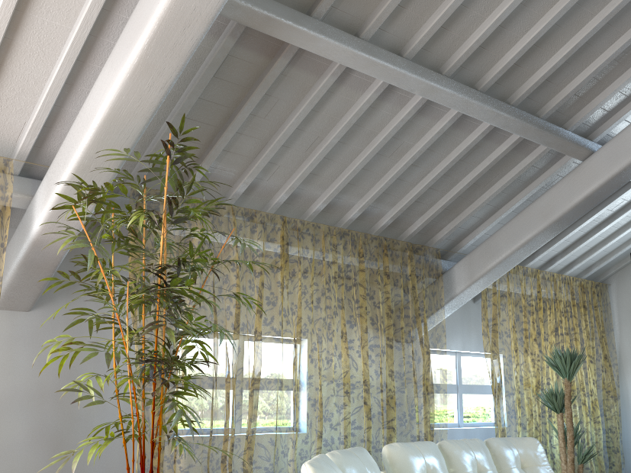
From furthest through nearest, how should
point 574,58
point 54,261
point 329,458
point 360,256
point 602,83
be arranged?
point 360,256 > point 602,83 > point 574,58 > point 54,261 > point 329,458

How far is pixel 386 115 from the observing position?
543 cm

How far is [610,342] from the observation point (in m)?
15.9

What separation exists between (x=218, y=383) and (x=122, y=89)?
7.19 meters

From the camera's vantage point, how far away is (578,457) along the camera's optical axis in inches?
249

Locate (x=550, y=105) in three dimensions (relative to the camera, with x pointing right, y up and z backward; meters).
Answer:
(2.02, 1.13, -5.86)

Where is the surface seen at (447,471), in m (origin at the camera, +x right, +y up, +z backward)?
(0.76, -1.37, -3.96)

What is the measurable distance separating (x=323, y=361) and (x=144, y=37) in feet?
24.1

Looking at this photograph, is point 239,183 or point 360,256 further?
point 360,256

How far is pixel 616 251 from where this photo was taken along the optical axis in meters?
8.78

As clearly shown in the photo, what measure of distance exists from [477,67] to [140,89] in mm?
2734

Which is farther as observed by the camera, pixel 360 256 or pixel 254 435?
pixel 360 256

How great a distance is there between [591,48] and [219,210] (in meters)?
6.39

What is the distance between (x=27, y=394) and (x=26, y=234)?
1349 millimetres

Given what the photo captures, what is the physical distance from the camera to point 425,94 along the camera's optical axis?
16.3 ft

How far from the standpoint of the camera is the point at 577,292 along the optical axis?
15.3 meters

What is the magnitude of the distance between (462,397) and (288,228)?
156 inches

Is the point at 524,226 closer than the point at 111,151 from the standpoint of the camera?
No

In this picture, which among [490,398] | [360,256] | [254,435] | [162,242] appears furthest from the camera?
[360,256]

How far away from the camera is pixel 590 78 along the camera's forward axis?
18.6 feet

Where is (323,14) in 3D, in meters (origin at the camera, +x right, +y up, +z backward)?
(0.05, 1.43, -4.35)

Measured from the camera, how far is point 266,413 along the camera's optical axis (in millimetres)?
10068

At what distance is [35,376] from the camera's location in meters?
5.20
